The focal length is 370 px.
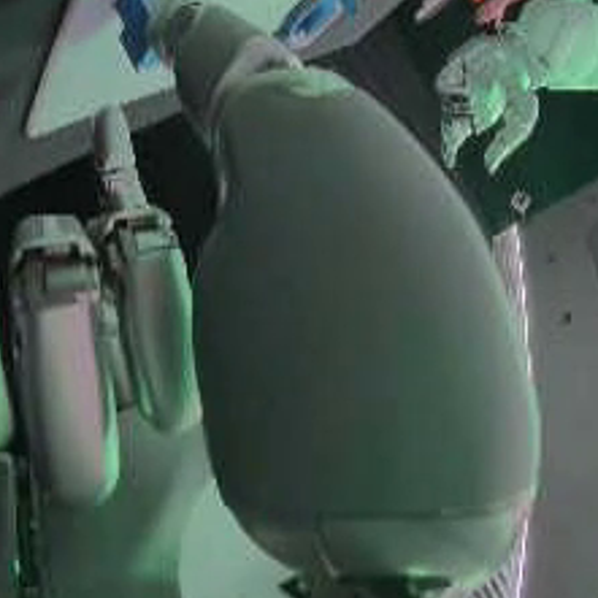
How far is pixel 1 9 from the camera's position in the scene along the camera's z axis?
0.074 metres

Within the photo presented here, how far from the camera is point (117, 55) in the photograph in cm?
14.5

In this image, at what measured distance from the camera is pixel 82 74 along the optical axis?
13.8 centimetres

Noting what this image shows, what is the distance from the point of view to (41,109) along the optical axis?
5.37 inches

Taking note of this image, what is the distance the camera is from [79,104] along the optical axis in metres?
0.160

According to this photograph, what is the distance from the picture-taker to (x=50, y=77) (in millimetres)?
120

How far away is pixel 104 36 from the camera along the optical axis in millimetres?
125
